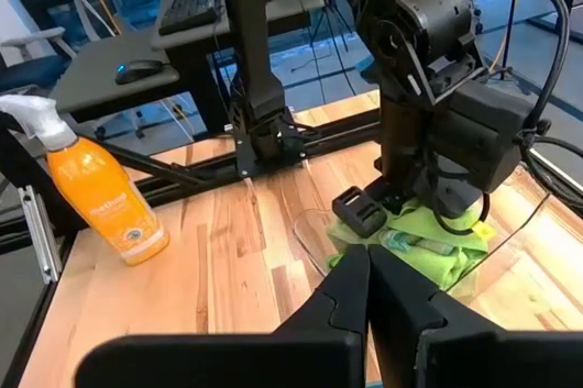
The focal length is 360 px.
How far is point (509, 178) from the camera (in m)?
0.544
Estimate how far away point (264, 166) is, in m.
0.638
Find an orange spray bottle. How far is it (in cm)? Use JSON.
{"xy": [99, 198], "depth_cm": 45.9}
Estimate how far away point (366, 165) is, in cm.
62.4
